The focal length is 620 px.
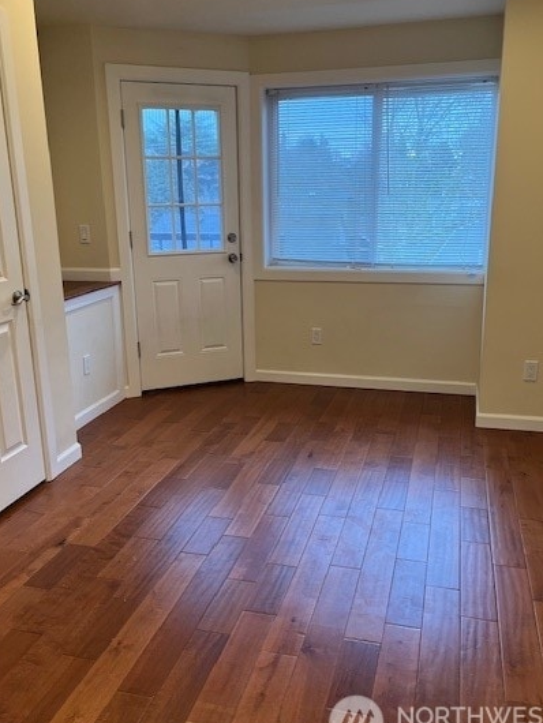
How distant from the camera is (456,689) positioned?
1.77m

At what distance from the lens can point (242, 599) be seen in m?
2.18

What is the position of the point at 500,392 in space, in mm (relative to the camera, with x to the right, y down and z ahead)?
(1337, 179, 3620)

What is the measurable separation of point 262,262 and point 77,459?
1.92 metres

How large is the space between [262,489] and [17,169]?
1.81 meters

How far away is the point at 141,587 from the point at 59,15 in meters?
3.16

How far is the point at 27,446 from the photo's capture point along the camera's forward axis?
289 cm

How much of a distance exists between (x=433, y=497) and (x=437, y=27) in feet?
9.27

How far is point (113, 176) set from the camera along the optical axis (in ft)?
12.8

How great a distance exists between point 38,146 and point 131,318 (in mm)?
1529

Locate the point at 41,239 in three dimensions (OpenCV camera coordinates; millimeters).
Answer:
(-1072, -570, 2869)

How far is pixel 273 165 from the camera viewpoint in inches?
168

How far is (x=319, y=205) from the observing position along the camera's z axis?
4.25 metres

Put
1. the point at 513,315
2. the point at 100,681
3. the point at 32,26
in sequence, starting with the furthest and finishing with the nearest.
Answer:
the point at 513,315 > the point at 32,26 > the point at 100,681

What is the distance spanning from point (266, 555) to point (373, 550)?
0.42m

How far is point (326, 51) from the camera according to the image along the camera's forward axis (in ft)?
13.0

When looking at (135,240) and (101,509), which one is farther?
(135,240)

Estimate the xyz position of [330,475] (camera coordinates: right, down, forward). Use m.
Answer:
(0.30, 0.57, 3.11)

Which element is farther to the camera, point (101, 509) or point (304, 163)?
point (304, 163)

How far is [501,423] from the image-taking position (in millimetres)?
3643

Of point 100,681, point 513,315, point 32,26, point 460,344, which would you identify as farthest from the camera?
point 460,344

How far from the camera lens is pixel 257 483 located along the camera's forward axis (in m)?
3.03

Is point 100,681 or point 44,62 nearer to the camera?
point 100,681
